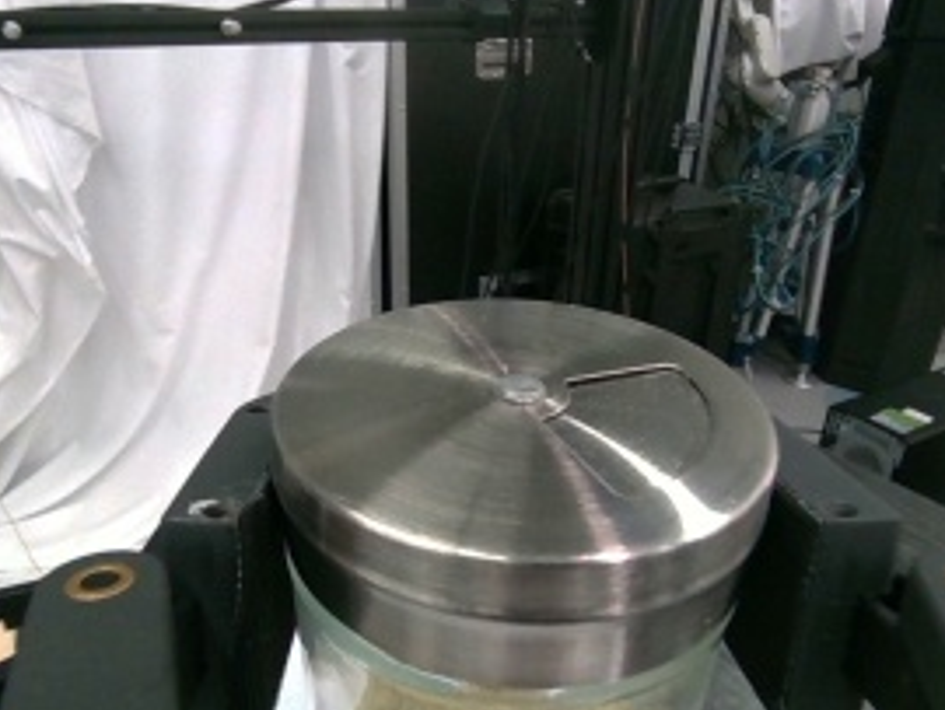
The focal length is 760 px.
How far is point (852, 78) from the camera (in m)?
2.081
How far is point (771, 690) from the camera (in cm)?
7.8
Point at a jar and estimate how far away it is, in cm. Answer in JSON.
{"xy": [523, 470], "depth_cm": 7.2}
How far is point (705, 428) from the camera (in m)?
0.077
